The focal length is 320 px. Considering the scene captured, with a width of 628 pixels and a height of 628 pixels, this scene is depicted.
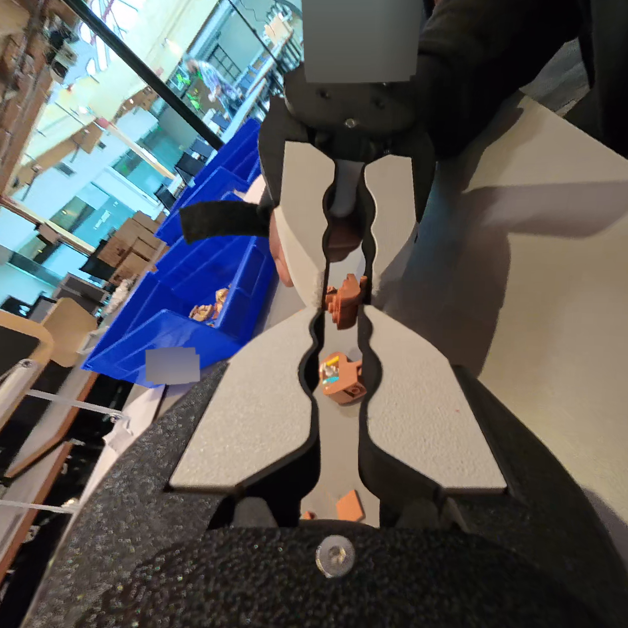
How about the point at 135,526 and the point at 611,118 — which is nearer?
the point at 135,526

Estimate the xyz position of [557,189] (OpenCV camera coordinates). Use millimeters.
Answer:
(161, -81, 204)

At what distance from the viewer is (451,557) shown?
0.044 m

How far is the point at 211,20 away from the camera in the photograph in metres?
5.411

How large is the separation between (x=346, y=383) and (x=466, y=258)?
126 mm

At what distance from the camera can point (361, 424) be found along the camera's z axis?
7.5 centimetres

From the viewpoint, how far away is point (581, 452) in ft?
0.398

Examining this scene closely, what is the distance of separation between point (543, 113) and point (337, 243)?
0.205m

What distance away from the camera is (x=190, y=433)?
74 mm

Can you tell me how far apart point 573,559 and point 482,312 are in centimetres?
16.6

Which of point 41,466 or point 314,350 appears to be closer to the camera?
point 314,350

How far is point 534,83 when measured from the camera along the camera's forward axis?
1305 millimetres

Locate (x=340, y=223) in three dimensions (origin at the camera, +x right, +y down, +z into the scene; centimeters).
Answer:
(1.9, -5.8, 21.5)

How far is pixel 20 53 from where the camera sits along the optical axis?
15.467ft

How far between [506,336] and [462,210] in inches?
5.16

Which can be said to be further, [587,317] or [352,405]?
[352,405]

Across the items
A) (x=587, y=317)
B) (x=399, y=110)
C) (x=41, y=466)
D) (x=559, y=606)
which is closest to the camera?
(x=559, y=606)

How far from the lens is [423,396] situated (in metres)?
0.079

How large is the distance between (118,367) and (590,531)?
554mm

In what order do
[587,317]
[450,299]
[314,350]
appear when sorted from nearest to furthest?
[314,350], [587,317], [450,299]

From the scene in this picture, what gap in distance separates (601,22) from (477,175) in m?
0.107

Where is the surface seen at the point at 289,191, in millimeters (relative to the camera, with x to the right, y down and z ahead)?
(-11, -59, 164)

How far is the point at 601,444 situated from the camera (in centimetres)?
11.8
